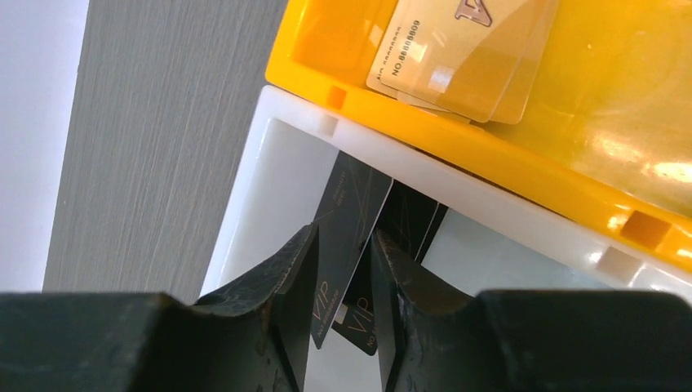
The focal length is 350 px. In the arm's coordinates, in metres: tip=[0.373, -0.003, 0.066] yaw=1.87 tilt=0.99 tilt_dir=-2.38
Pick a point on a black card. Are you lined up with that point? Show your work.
Black card: at (357, 189)
Spot straight below the gripper: (356, 233)
Error right in the image ≈ -0.001 m
Error up in the image ≈ 0.019 m
Image right, in the arm's axes = (cos(yaw), sin(yaw)) = (cos(1.87), sin(1.87)) = (-0.295, 0.956)
Image up, in the arm's axes = (-sin(yaw), cos(yaw)) = (-0.956, -0.295)
Move = error right × image right + error up × image up = -0.001 × (-0.295, 0.956) + 0.019 × (-0.956, -0.295) = (-0.018, -0.007) m
Goal = tip + move = (0.373, -0.003) + (-0.018, -0.007) = (0.355, -0.010) m
Length of the move = √((-0.018)² + (-0.007)²) = 0.019 m
Lined up (within 0.02 m)? 0.019 < 0.02, so yes
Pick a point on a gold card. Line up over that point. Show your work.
Gold card: at (459, 46)
Spot straight below the gripper: (356, 233)
Error right in the image ≈ 0.040 m
Error up in the image ≈ 0.080 m
Image right, in the arm's axes = (cos(yaw), sin(yaw)) = (cos(1.87), sin(1.87)) = (-0.295, 0.956)
Image up, in the arm's axes = (-sin(yaw), cos(yaw)) = (-0.956, -0.295)
Move = error right × image right + error up × image up = 0.040 × (-0.295, 0.956) + 0.080 × (-0.956, -0.295) = (-0.088, 0.015) m
Goal = tip + move = (0.373, -0.003) + (-0.088, 0.015) = (0.285, 0.012) m
Length of the move = √((-0.088)² + 0.015²) = 0.089 m
Lined up before the move (within 0.02 m)? 0.089 ≥ 0.02, so no
